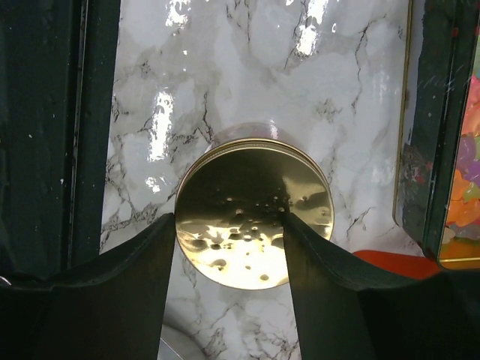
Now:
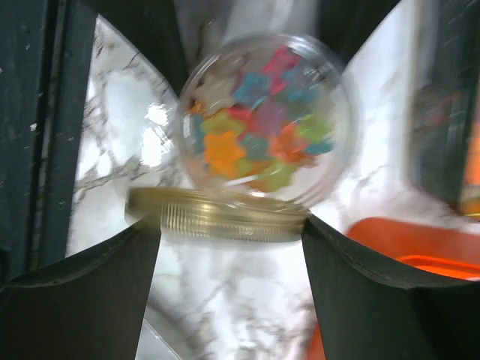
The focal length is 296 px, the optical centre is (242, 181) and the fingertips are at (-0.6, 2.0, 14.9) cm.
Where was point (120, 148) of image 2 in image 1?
[138, 197]
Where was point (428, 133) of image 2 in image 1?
[411, 186]
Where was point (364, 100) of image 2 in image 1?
[359, 151]
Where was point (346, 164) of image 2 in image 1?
[341, 206]
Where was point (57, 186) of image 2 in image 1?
[84, 224]
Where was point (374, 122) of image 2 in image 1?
[366, 170]
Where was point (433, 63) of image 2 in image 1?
[418, 127]
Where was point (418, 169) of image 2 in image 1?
[403, 215]
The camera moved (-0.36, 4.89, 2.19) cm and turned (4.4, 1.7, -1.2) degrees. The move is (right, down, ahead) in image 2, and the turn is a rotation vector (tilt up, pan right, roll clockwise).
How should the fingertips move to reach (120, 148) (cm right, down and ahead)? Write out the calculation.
In image 1: (138, 197)
Lens distortion: small
With the camera's turn undone = (138, 197) rotated by (-4.4, -1.7, 1.2) degrees = (127, 218)
Disparity in y = 218 − 148 = 70 px
Pixels from centre = 218 − 181 = 37 px
Depth = (focal length × move down − pixels from centre × move ahead) / disparity = (296 × 4.89 − 37 × 2.19) / 70 = (1447.44 − 81.03) / 70 = 1366.41 / 70 = 19.5 cm
Right of the camera = (x − centre x) × depth / focal length = (120 − 242) × 19.5 / 296 = -8.0 cm
Down from the camera = (y − centre y) × depth / focal length = (148 − 181) × 19.5 / 296 = -2.2 cm
From the fingertips = (right, down, depth) − fingertips = (-8.0, -2.2, 19.5) − (-0.6, 2.0, 14.9) = (-7.4, -4.2, 4.6) cm
Between the fingers? no
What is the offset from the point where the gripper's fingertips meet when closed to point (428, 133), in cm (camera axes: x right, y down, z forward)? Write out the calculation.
In image 1: (411, 186)
Lens distortion: small
With the camera's turn undone = (411, 186) rotated by (-4.4, -1.7, 1.2) degrees = (400, 212)
Disparity in y = 212 − 133 = 79 px
Pixels from centre = 212 − 181 = 31 px
Depth = (focal length × move down − pixels from centre × move ahead) / disparity = (296 × 4.89 − 31 × 2.19) / 79 = (1447.44 − 67.89) / 79 = 1379.55 / 79 = 17.5 cm
Right of the camera ≈ 11.2 cm
Down from the camera ≈ -2.9 cm
From the fingertips = (right, down, depth) − fingertips = (11.2, -2.9, 17.5) − (-0.6, 2.0, 14.9) = (11.8, -4.9, 2.6) cm
Between the fingers? no
